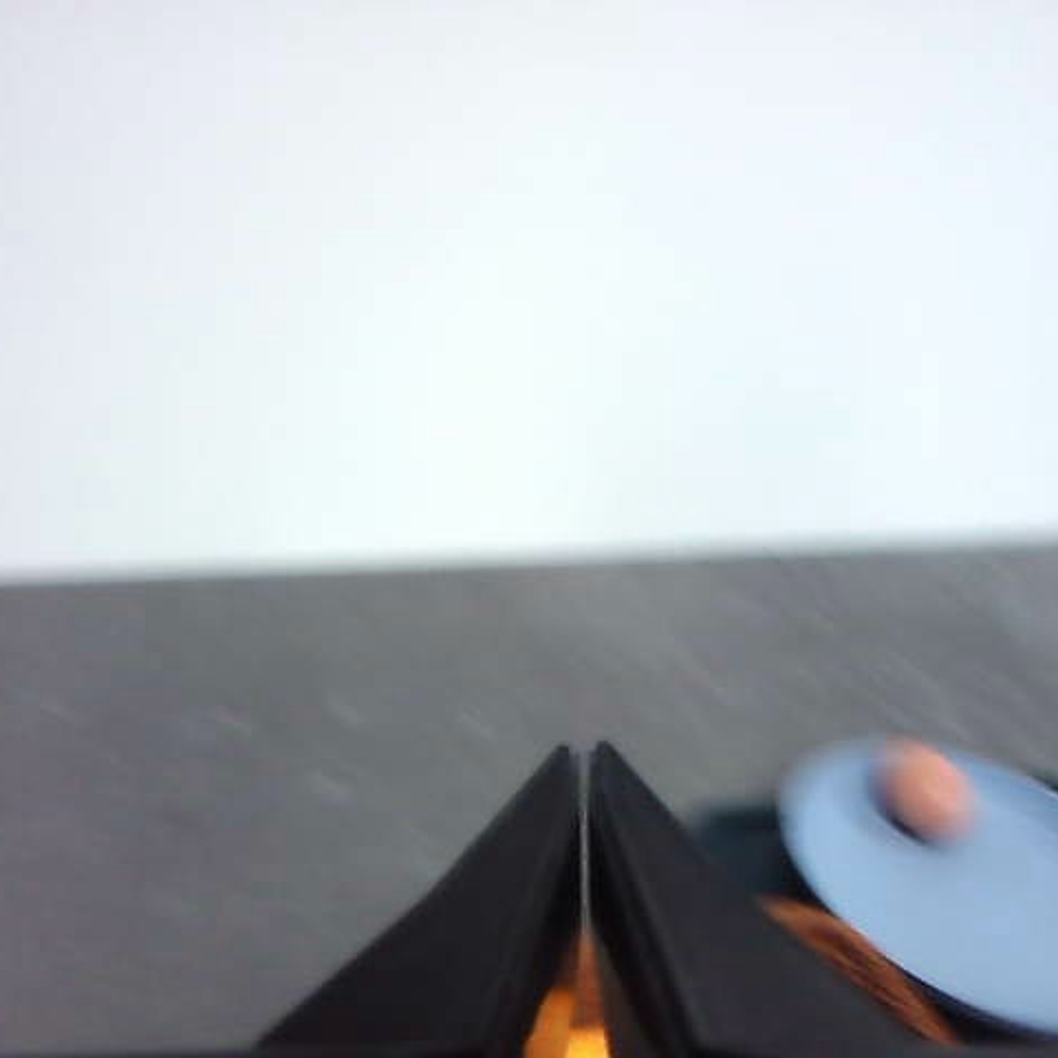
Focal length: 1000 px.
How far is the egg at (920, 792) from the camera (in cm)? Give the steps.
Real size ≈ 4.8 cm
Edge pixels: (894, 819), (952, 761)
Size in pixels = √((952 − 894)² + (819 − 761)²) = 82 px
Depth = focal length × real size ÷ size in pixels = 1000 × 4.8 ÷ 82 = 58.5 cm
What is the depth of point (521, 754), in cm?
60.5
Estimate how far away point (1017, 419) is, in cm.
98.7
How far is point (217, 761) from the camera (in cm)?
56.5
